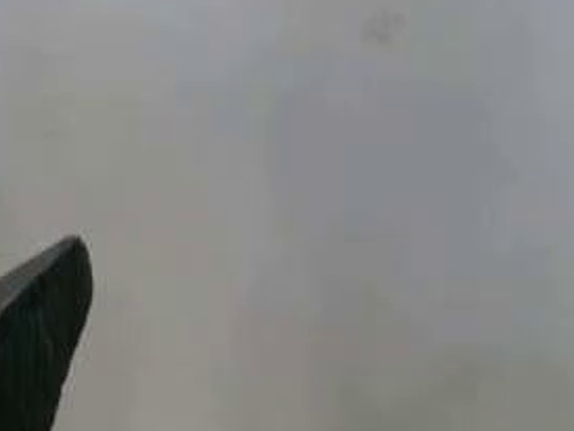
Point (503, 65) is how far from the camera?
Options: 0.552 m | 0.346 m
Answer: 0.346 m
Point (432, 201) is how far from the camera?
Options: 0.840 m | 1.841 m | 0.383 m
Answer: 0.383 m
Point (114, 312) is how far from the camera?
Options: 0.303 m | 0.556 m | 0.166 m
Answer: 0.556 m
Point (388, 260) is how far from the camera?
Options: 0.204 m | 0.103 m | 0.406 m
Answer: 0.406 m
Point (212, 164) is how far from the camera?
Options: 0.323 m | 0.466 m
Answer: 0.466 m
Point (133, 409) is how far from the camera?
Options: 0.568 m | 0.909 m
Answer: 0.568 m
